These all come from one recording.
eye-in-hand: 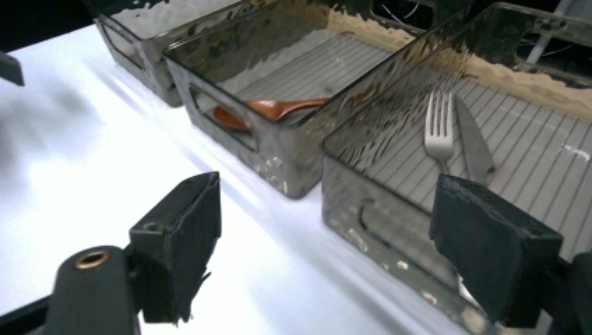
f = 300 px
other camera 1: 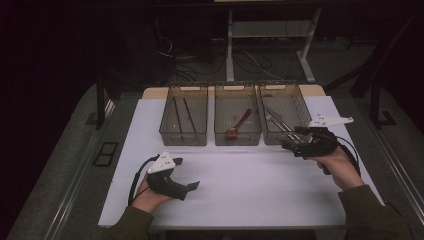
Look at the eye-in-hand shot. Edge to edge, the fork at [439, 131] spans 24mm.
